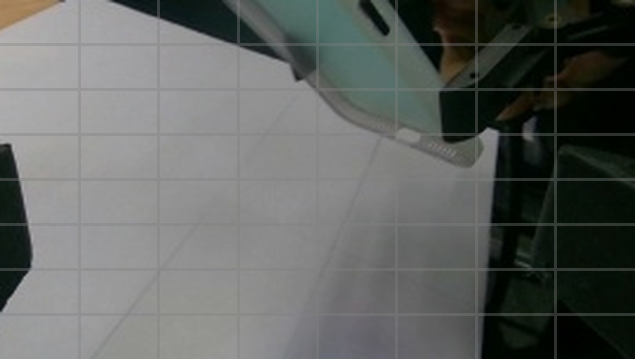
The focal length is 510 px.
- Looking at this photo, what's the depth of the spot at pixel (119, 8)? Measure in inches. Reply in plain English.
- From where the picture was taken, the spot at pixel (119, 8) is about 23.2 inches away.
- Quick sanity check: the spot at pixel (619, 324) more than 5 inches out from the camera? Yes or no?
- no
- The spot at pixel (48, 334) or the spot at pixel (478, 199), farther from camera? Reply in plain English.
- Comparing the spot at pixel (478, 199) and the spot at pixel (48, 334), the more distant object is the spot at pixel (478, 199).
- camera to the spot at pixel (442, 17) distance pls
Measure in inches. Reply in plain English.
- The camera is separated from the spot at pixel (442, 17) by 10.5 inches.
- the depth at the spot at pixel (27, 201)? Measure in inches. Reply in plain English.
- From where the picture was taken, the spot at pixel (27, 201) is about 12.7 inches away.
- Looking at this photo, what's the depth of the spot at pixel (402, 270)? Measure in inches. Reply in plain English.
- Measured from the camera, the spot at pixel (402, 270) is 14.4 inches away.
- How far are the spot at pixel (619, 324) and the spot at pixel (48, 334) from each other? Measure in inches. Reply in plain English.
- The vector from the spot at pixel (619, 324) to the spot at pixel (48, 334) has a length of 10.4 inches.
